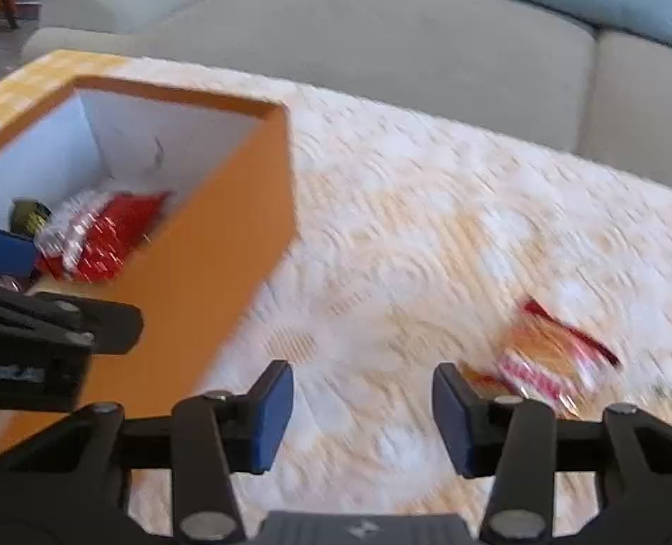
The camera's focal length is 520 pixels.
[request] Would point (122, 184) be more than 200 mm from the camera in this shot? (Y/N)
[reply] Y.
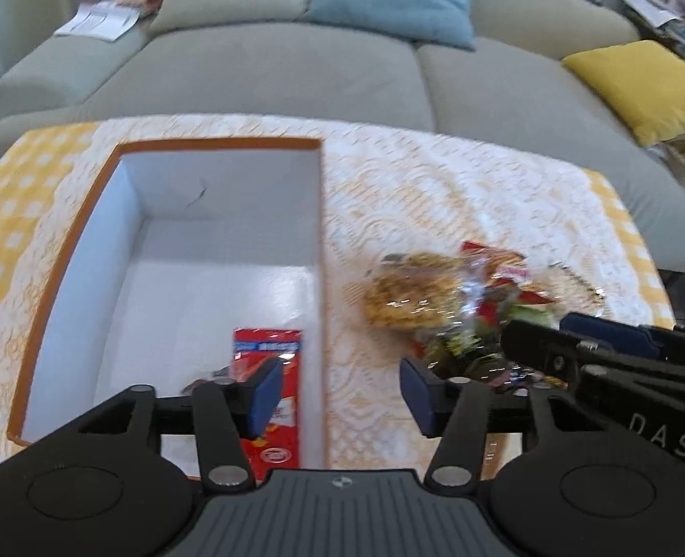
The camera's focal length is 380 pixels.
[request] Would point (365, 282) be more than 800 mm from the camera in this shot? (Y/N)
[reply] N.
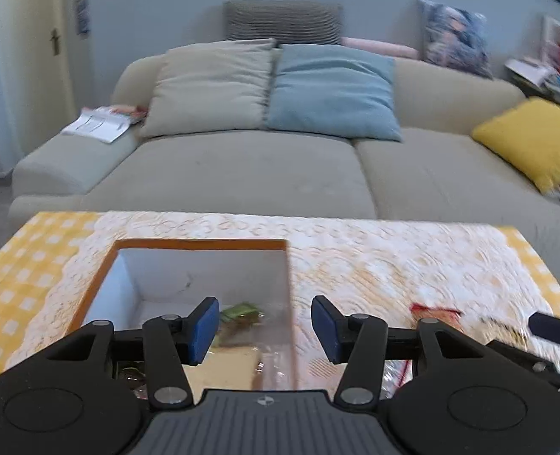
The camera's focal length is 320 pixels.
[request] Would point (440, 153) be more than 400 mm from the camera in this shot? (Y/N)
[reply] Y.
